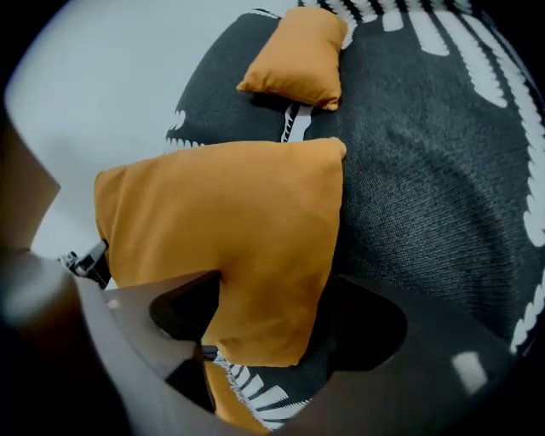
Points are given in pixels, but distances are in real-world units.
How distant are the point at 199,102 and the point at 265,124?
0.15 meters

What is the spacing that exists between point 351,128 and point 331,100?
3.16 inches

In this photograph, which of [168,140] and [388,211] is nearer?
[388,211]

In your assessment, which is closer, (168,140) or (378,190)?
(378,190)

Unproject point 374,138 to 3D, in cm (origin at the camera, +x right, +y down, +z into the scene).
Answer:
(12.0, -9.1, 11.6)

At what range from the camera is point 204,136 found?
223 millimetres

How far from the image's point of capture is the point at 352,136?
0.14 meters

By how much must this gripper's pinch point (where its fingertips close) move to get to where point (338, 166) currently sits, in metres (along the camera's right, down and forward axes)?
(0.077, -0.104, 0.017)

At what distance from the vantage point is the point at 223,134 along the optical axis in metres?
0.23

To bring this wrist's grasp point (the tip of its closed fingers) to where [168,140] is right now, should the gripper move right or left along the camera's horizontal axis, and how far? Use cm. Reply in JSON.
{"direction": "left", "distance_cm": 22.5}

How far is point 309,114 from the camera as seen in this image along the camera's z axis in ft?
0.76

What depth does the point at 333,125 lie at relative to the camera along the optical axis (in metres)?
0.18

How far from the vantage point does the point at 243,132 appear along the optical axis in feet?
0.79

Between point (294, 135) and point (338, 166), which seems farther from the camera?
point (294, 135)

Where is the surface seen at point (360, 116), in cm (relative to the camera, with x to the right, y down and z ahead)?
(12.4, -13.9, 13.3)

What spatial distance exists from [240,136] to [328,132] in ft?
0.56

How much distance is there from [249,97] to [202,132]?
0.411ft

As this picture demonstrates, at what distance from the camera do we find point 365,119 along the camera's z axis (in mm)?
127

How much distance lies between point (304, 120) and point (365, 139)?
16.7 cm

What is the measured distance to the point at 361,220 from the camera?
0.415ft

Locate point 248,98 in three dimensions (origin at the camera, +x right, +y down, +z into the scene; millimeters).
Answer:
(-51, -251, 219)

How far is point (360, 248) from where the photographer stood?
0.13 metres

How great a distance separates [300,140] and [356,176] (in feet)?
0.54

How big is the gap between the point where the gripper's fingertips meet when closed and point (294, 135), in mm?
274
